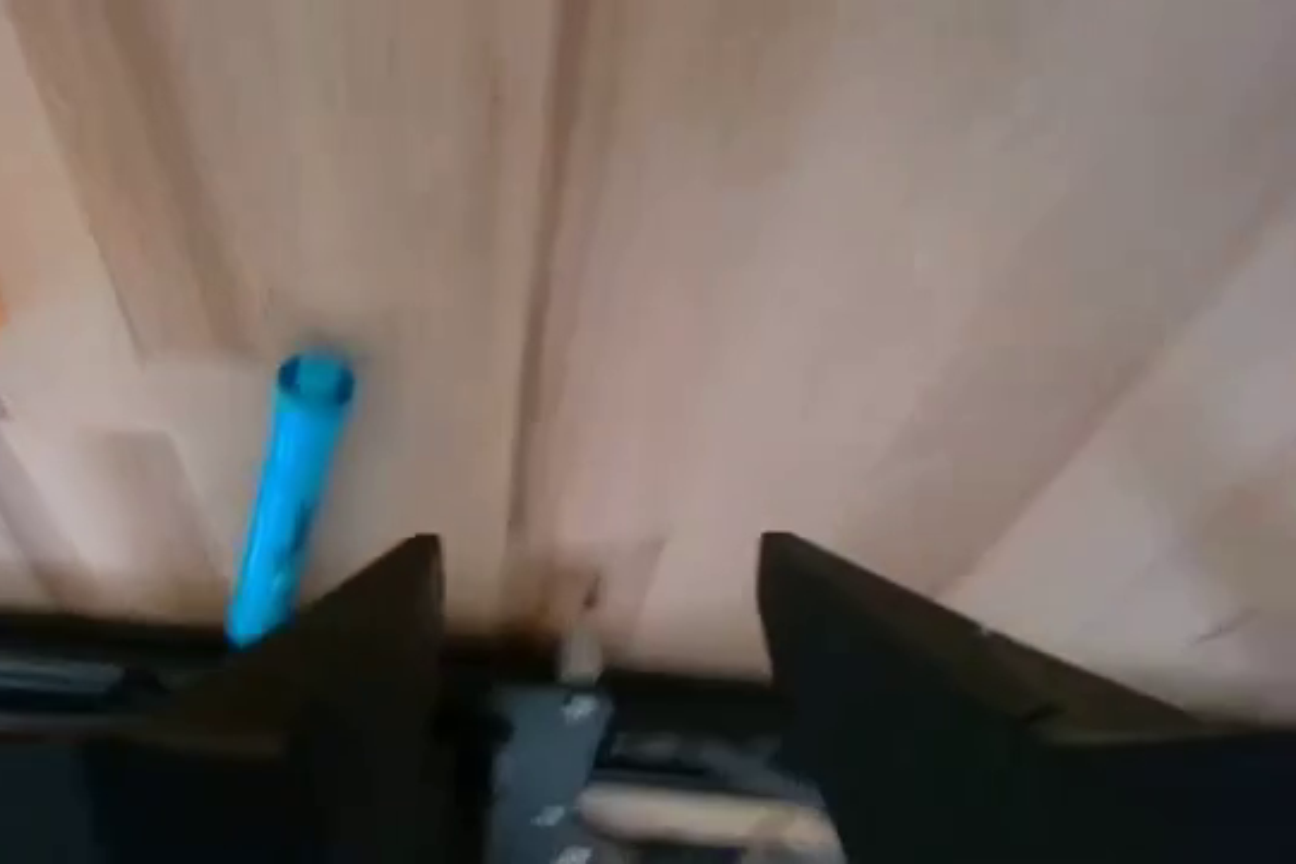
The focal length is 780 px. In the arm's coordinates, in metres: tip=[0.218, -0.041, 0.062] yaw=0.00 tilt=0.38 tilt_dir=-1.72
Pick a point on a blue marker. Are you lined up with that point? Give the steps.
Blue marker: pixel (315, 382)
Where the gripper would land: (605, 279)
Error right in the image ≈ -0.069 m
Error up in the image ≈ -0.027 m
Image right, in the arm's axes = (cos(yaw), sin(yaw)) = (cos(0.00), sin(0.00)) = (1.000, 0.000)
Image up, in the arm's axes = (-sin(yaw), cos(yaw)) = (0.000, 1.000)
Move = error right × image right + error up × image up = -0.069 × (1.000, 0.000) + (-0.027) × (0.000, 1.000) = (-0.069, -0.027) m
Target = tip + move = (0.218, -0.041) + (-0.069, -0.027) = (0.149, -0.068) m
Distance to move = √((-0.069)² + (-0.027)²) = 0.074 m
Lined up (within 0.02 m)? 0.074 ≥ 0.02, so no
